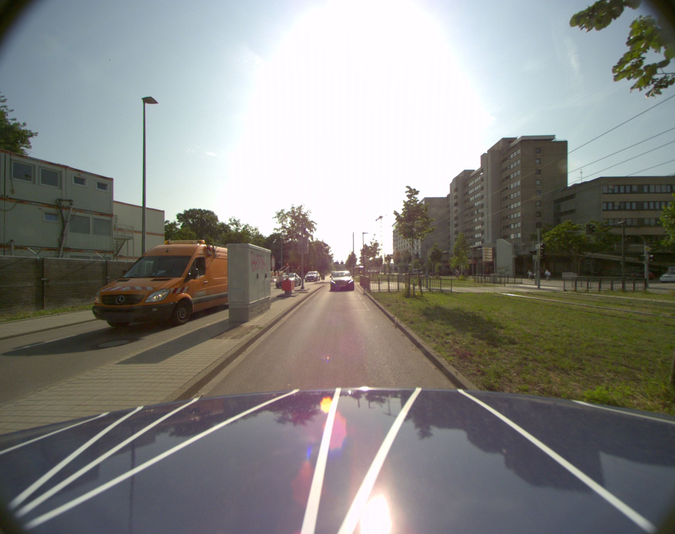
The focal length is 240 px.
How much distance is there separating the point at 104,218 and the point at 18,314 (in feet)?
40.4

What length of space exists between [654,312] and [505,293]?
6386mm

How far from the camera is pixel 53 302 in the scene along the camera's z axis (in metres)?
9.56

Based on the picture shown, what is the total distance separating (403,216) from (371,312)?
546 cm

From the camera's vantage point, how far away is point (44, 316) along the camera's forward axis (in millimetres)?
8706

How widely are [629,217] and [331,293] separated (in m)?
71.5

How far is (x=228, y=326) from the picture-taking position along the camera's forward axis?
6526 mm

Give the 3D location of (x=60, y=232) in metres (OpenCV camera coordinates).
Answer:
(-18.62, -2.48, 15.82)

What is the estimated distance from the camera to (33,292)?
896cm

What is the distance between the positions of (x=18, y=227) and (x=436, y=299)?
24.6 meters

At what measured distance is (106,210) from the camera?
1790cm

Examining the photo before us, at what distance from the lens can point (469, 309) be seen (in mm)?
9058

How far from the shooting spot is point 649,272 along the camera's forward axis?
37664 mm

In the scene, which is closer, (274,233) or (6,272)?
(6,272)

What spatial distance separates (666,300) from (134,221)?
4020 cm

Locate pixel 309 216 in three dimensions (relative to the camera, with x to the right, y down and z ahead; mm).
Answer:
(-8991, -16371, 73189)

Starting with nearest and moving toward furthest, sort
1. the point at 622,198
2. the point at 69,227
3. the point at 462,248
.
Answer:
the point at 69,227 < the point at 462,248 < the point at 622,198

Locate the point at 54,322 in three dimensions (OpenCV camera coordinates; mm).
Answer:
(-9446, 1750, 7863)

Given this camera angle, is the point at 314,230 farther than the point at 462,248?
Yes

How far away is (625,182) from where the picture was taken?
50035 millimetres

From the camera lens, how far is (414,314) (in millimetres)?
7458

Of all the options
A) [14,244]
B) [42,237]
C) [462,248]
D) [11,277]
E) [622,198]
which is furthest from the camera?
[622,198]

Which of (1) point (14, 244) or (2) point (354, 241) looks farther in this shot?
(2) point (354, 241)
